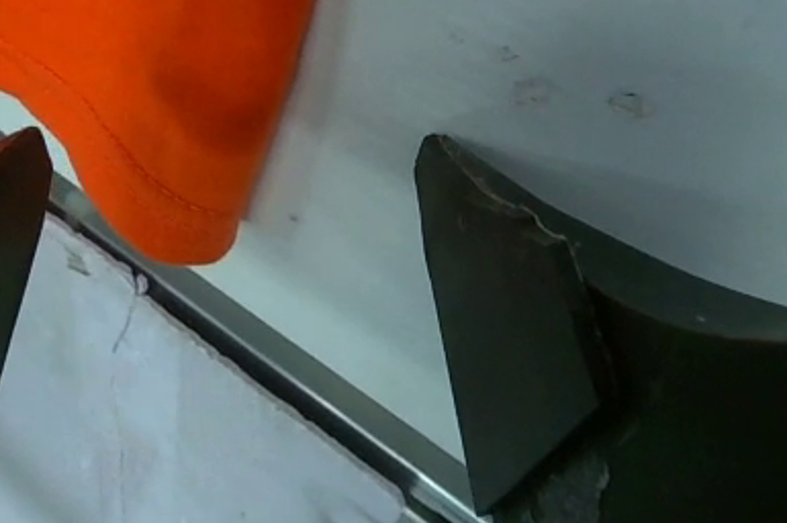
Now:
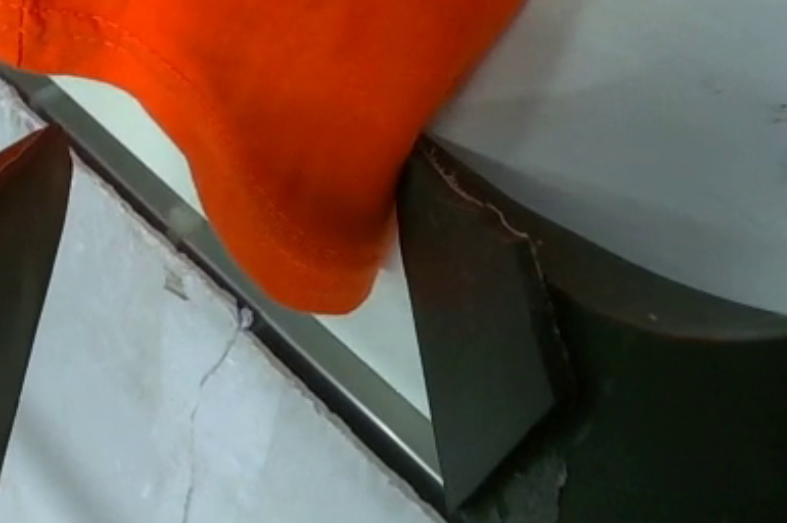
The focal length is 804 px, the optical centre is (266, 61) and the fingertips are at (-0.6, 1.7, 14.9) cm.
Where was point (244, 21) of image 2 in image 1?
[100, 20]
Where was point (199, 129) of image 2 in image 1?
[77, 120]
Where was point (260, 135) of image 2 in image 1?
[131, 119]
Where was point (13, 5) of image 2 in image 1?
out of view
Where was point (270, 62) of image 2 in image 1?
[129, 53]
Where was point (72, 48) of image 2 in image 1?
out of view
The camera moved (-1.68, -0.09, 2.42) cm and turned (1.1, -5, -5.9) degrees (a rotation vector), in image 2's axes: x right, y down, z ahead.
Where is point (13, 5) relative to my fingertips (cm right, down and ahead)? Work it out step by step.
Match in image 1: out of view, so can't triangulate
Depth ≈ 19.1 cm
Right of the camera = (x - centre x) × depth / focal length = (13 - 266) × 19.1 / 804 = -6.0 cm
Down from the camera = (y - centre y) × depth / focal length = (5 - 61) × 19.1 / 804 = -1.3 cm
Offset = (right, down, depth) - fingertips = (-6.0, -1.3, 19.1) - (-0.6, 1.7, 14.9) = (-5.4, -3.0, 4.2) cm
Between the fingers? no
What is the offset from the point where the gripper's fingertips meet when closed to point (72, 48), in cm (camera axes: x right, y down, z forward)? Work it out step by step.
Match in image 1: out of view, so can't triangulate
Depth ≈ 19.2 cm
Right of the camera = (x - centre x) × depth / focal length = (72 - 266) × 19.2 / 804 = -4.6 cm
Down from the camera = (y - centre y) × depth / focal length = (48 - 61) × 19.2 / 804 = -0.3 cm
Offset = (right, down, depth) - fingertips = (-4.6, -0.3, 19.2) - (-0.6, 1.7, 14.9) = (-4.0, -2.0, 4.3) cm
Between the fingers? no
